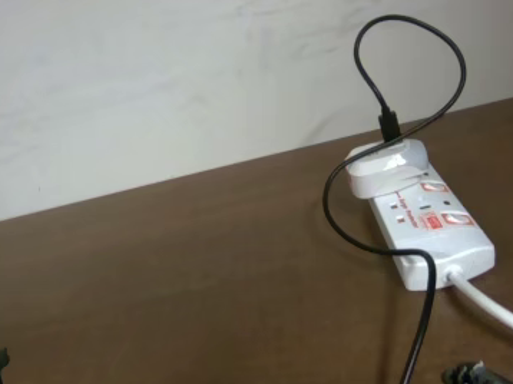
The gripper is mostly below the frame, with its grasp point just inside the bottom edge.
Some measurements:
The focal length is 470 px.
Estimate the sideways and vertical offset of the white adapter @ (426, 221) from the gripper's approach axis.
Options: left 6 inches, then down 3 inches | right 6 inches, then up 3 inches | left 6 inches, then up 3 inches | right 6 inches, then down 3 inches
right 6 inches, then down 3 inches
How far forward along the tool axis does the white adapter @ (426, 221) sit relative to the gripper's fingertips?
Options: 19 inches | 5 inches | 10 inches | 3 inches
10 inches
